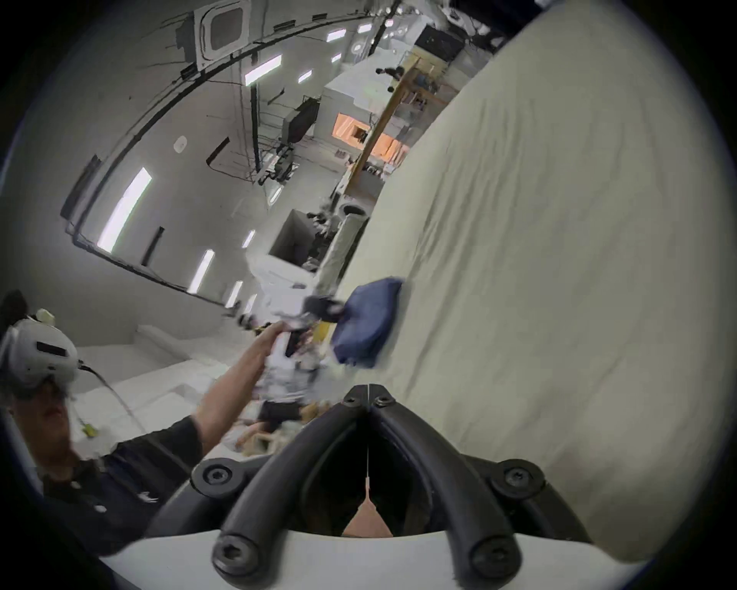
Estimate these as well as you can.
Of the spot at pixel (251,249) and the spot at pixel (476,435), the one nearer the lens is the spot at pixel (476,435).
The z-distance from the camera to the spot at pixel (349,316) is 47.9 cm.
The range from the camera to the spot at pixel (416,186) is 63.5 cm.
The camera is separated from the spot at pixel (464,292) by 24.4 cm.
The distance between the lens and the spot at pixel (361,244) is 120.0 cm.
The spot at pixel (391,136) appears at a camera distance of 597.0 cm.
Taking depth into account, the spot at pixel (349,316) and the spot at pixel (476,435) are 36.8 cm apart.
